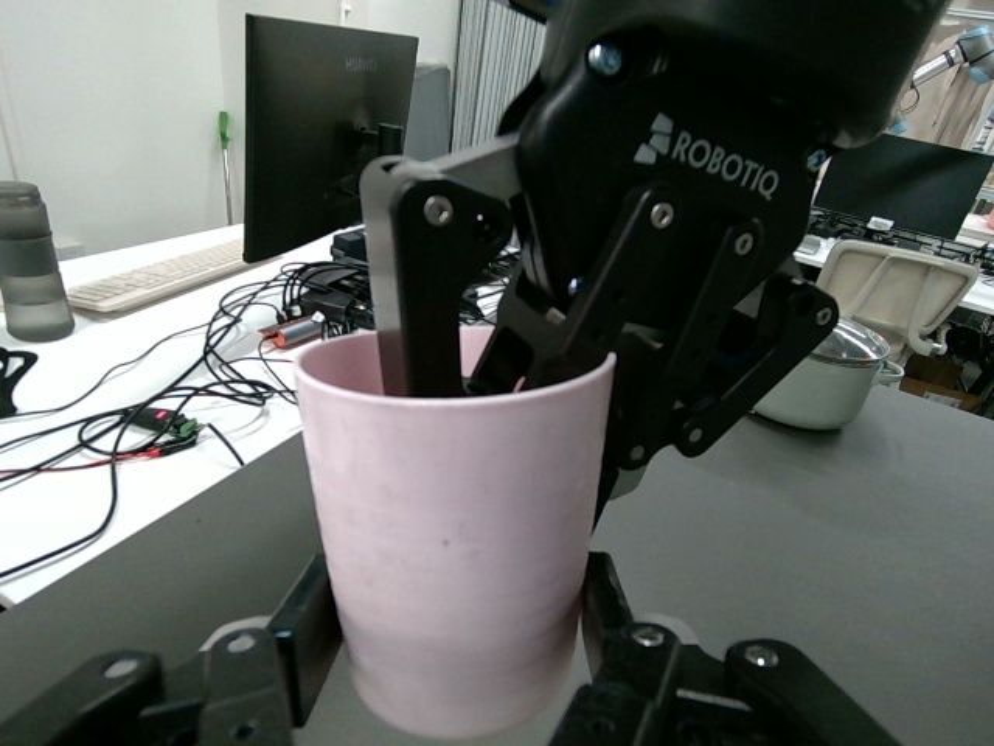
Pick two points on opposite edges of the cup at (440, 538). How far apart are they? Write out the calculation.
Physical span ≈ 5.5 cm
Edges: (320, 527), (586, 553)
Span in the image = √((586 − 320)² + (553 − 527)²) = 267 px
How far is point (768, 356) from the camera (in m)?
0.17
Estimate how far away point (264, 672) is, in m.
0.10
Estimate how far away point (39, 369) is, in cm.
80.6
